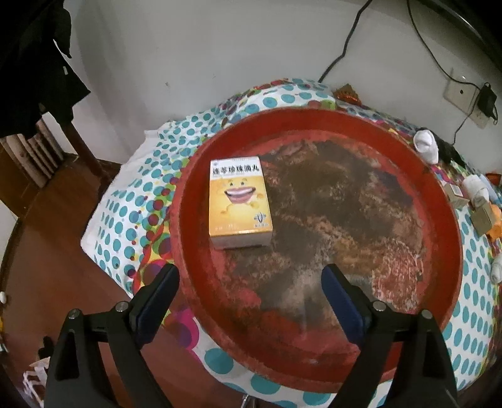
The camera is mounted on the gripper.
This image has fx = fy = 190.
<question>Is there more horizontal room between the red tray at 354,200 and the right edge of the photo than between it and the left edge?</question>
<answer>no</answer>
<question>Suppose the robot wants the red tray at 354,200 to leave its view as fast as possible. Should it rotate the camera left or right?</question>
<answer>left</answer>
